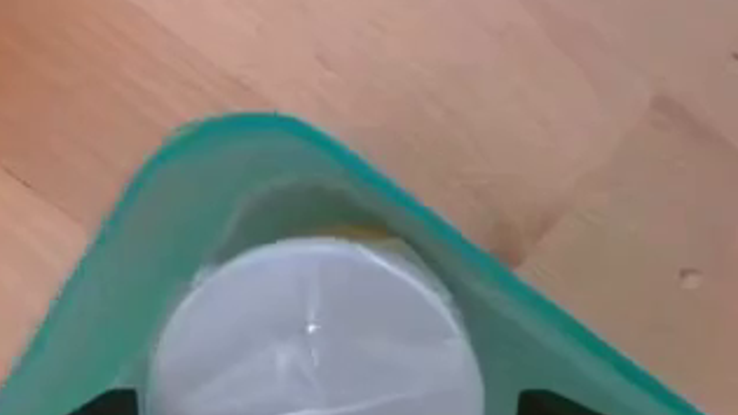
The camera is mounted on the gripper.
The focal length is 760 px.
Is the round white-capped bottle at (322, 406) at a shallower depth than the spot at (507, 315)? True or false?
true

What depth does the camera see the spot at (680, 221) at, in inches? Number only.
6.5

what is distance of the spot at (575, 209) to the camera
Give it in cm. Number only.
16.5

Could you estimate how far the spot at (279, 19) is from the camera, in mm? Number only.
164

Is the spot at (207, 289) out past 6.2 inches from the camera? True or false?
false

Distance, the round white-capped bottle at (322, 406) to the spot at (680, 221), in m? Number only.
0.099

